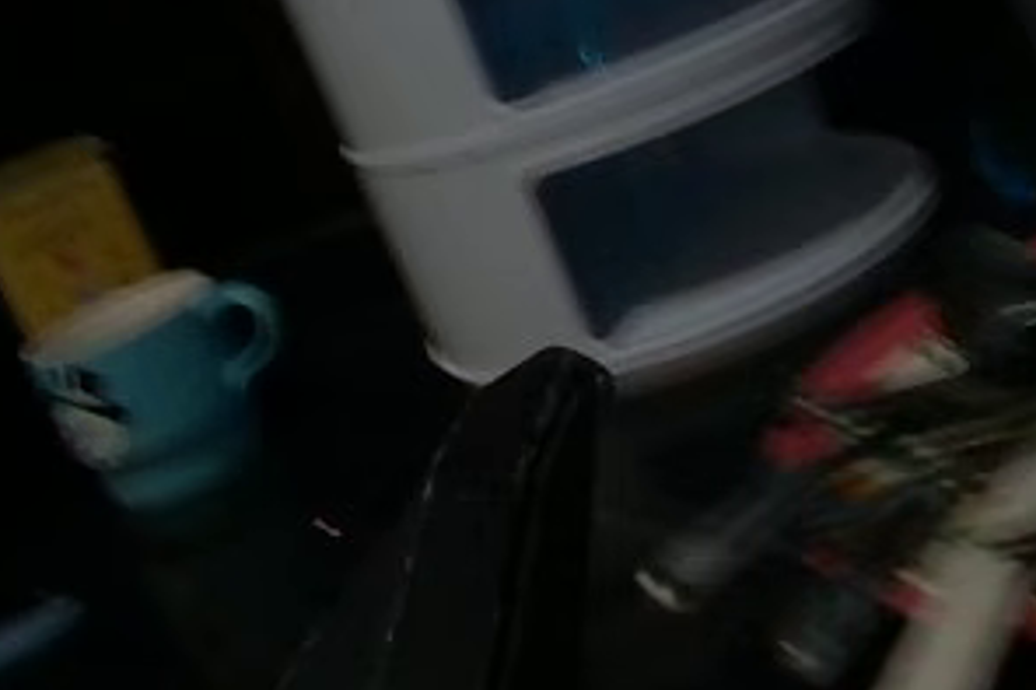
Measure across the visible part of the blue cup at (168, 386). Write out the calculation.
True size ~ 10.1 cm
Edge pixels: (63, 440), (276, 333)
Apparent size = sqrt((276 - 63)**2 + (440 - 333)**2) = 238 px
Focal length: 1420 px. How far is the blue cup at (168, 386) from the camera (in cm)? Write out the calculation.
Distance = focal length * true size / apparent size = 1420 * 10.1 / 238 = 60.3 cm
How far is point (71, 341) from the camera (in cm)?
62.9
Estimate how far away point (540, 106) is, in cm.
52.4
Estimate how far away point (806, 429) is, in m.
0.409
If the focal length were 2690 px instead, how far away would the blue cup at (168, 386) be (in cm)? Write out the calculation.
Distance = focal length * true size / apparent size = 2690 * 10.1 / 238 = 114.2 cm
